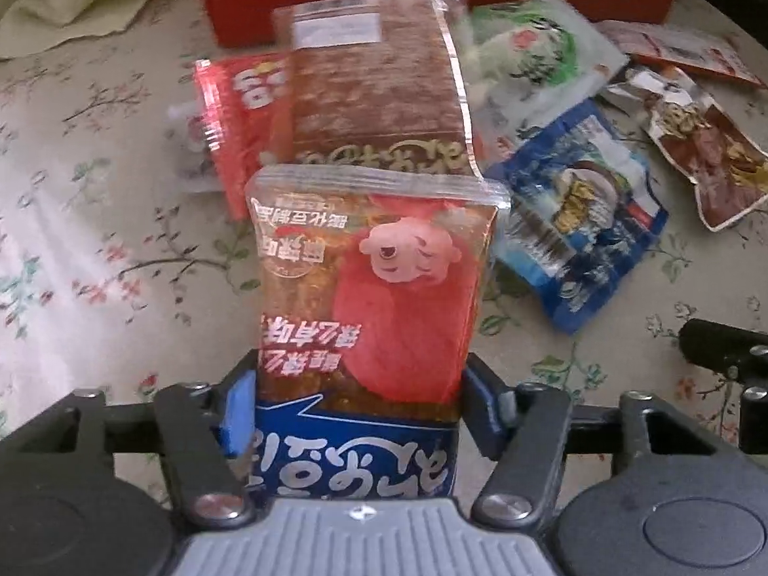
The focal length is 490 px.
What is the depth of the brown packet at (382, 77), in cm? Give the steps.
Physical size ≈ 6.9 cm
Edge pixels: (282, 73), (463, 81)
Size in the image = √((463 − 282)² + (81 − 73)²) = 181 px
Depth = focal length × physical size ÷ size in the image = 490 × 6.9 ÷ 181 = 18.7 cm
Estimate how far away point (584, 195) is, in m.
0.17
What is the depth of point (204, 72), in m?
0.19
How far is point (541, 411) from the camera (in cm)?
8.8
